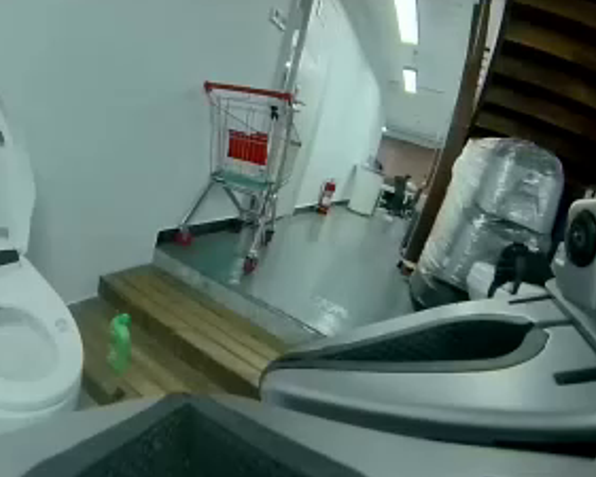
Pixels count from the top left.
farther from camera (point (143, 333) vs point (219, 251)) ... point (219, 251)
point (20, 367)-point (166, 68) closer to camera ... point (20, 367)
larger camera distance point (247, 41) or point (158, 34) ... point (247, 41)
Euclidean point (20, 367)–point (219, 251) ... 1.3 meters
